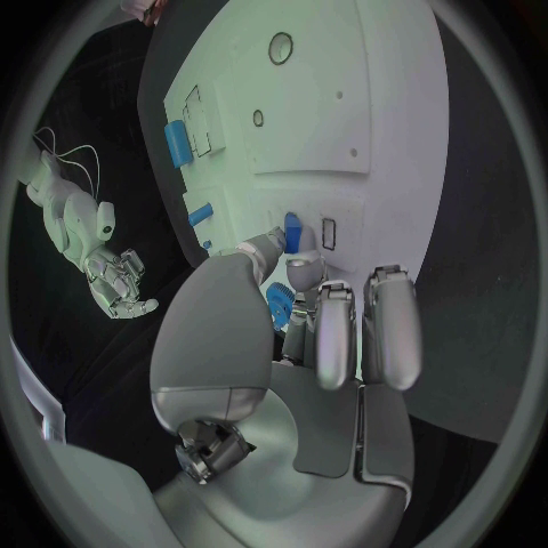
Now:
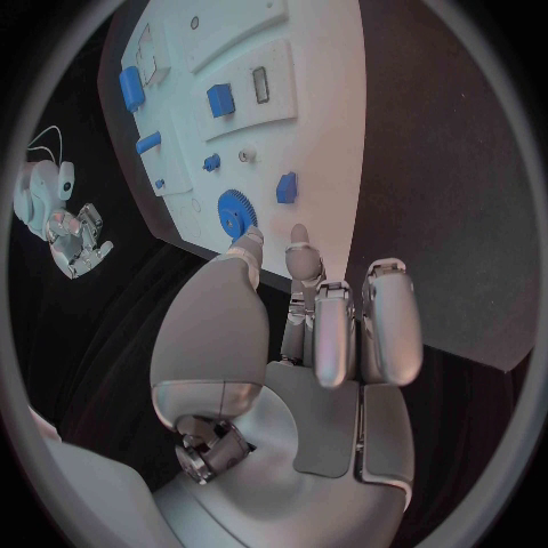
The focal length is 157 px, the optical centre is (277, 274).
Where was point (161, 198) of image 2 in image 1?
[202, 246]
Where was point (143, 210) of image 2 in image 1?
[179, 241]
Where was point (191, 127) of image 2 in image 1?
[246, 218]
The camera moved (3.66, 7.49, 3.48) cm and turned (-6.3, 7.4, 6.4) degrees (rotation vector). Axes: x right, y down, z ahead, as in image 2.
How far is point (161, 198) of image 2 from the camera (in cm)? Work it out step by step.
Match in image 1: (202, 246)
Lens distortion: too large to triangulate
Depth ≈ 29.8 cm
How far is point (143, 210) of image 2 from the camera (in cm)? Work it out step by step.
Match in image 1: (179, 241)
Lens distortion: too large to triangulate
Depth ≈ 41.9 cm
